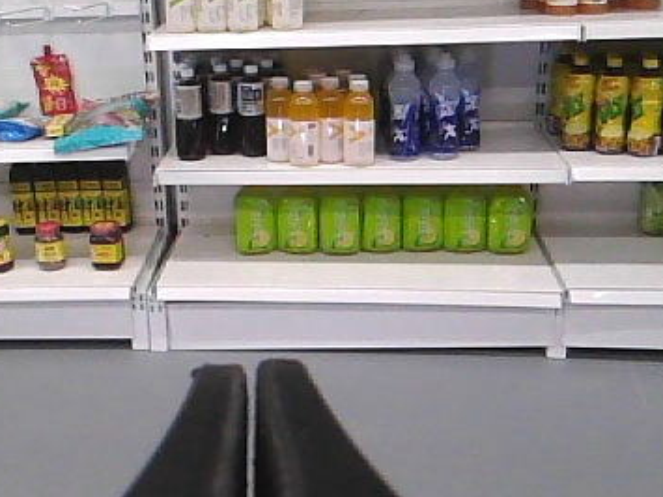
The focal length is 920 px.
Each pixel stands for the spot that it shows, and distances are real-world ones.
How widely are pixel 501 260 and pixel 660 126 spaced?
0.446 m

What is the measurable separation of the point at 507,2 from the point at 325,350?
0.914 metres

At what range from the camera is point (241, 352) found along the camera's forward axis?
2.105m

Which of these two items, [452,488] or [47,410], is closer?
[452,488]

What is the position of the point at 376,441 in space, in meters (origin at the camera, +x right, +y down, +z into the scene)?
(0.082, 0.370, 1.817)

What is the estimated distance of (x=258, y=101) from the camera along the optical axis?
205.9 cm

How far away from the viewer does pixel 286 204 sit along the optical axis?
2168 mm

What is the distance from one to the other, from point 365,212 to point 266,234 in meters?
0.241

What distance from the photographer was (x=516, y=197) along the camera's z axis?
7.109 ft

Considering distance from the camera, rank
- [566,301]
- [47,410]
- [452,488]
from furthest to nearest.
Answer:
[566,301] > [47,410] > [452,488]

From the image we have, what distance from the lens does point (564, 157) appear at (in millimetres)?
2081

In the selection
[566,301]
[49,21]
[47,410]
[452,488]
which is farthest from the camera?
[49,21]

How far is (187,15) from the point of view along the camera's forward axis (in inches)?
75.35

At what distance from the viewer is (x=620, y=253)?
7.332 feet

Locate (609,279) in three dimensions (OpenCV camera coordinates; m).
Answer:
(0.600, 0.065, 2.103)

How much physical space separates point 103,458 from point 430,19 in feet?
3.766

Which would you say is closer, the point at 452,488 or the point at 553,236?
the point at 452,488

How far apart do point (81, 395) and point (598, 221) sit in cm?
129.6

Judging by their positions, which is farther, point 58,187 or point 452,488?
point 58,187

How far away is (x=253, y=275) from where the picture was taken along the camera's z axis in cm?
213.1

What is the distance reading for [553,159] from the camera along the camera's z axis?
2070 mm

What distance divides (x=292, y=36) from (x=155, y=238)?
69.1 cm

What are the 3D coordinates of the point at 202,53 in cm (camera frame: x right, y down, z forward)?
(-29.9, -45.3, 211.0)
